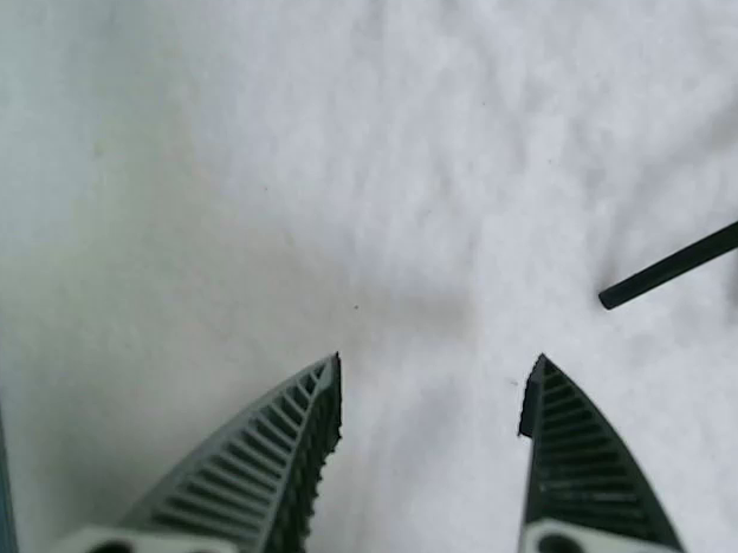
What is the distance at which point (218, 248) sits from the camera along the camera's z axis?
0.14 meters

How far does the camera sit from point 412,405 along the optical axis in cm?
14.1

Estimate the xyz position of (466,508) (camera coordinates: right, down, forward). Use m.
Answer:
(0.025, 0.061, 0.143)

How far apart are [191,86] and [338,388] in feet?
0.28

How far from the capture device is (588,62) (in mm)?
125

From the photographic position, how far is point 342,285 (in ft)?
0.46

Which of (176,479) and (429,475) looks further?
(429,475)

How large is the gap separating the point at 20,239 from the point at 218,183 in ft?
0.20

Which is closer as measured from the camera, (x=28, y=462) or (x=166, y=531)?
(x=166, y=531)

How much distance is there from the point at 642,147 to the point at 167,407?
0.456ft

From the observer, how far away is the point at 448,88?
0.427 feet

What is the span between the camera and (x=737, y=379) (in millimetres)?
130

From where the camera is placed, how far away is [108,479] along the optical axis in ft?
0.51

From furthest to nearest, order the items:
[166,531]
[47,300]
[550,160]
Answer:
[47,300], [550,160], [166,531]

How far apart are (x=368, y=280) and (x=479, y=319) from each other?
3.0 cm

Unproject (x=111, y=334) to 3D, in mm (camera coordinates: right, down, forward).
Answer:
(-72, 16, 150)

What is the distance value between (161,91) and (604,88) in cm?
11.0

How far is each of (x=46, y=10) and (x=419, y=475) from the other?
159mm

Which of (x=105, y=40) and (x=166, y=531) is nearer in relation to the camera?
(x=166, y=531)

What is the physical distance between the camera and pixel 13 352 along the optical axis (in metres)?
0.15

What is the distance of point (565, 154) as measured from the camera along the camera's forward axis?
0.13 meters

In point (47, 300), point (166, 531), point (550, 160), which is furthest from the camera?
point (47, 300)

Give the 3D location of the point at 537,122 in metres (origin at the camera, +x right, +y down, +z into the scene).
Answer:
(0.040, -0.037, 0.128)
